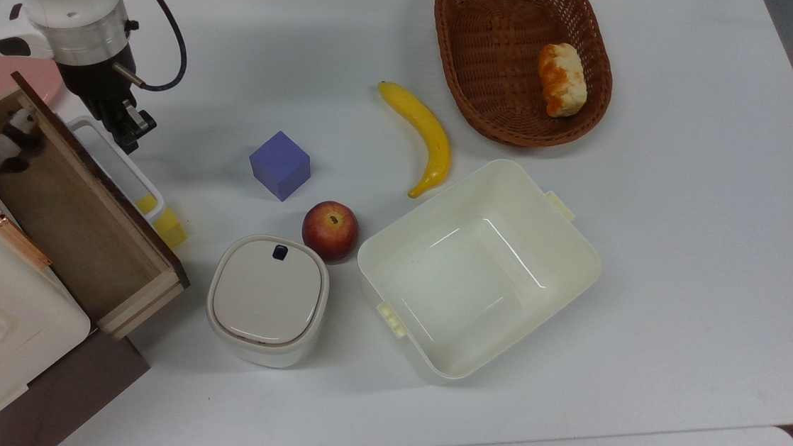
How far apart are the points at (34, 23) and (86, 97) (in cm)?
9.8
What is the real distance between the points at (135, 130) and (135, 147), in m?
0.09
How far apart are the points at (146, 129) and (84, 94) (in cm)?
7.3
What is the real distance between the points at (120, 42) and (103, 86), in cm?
5.5
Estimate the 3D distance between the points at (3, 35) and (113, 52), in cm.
9.7
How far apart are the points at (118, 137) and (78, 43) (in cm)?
17.9
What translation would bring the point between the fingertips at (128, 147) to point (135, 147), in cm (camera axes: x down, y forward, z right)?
0.1, -1.3, 1.2
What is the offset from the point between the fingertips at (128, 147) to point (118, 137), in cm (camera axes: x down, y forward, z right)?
-0.8, -3.9, 0.1
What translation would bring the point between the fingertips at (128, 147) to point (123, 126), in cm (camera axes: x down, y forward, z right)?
-2.1, -4.5, 0.9
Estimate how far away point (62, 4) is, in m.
0.55
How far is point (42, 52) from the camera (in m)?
0.59
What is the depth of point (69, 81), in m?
0.64
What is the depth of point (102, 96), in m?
0.65
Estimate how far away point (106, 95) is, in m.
0.65
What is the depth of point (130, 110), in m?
0.68
